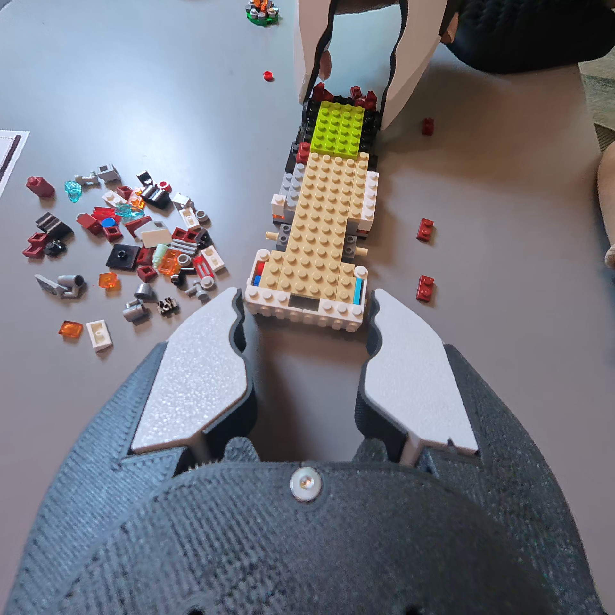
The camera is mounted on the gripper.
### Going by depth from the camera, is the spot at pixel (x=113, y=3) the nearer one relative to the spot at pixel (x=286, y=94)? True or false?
false

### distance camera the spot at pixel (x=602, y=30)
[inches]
approx. 9.8 inches

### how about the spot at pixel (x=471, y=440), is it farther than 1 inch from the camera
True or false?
true

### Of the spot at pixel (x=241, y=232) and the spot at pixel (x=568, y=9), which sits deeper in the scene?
the spot at pixel (x=568, y=9)

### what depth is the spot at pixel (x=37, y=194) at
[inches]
approx. 6.9 inches

